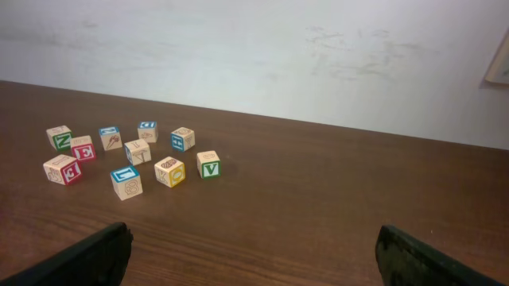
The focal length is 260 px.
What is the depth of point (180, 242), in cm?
29.4
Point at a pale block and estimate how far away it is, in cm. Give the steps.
Position in the image: (126, 179)
Edge pixels: (122, 168), (131, 196)
Size in pixels = √((131 − 122)² + (196 − 168)²) = 29 px
Real size ≈ 4.0 cm
Depth = focal length × real size / size in pixels = 260 × 4.0 / 29 = 35.9 cm
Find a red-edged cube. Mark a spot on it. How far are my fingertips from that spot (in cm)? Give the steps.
Where the fingertips would meet: pixel (251, 236), depth ≈ 9.5 cm
Red-edged cube: pixel (82, 146), depth ≈ 41.2 cm
Forward = object depth − fingertip depth = 41.2 − 9.5 = 31.7 cm
Right of the fingertips ≈ -27.3 cm
Down from the fingertips ≈ -2.8 cm
Total distance = √(forward² + right² + down²) = √(31.7² + (-27.3)² + (-2.8)²) = 41.9 cm
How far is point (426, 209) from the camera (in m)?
0.37
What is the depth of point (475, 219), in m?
0.36
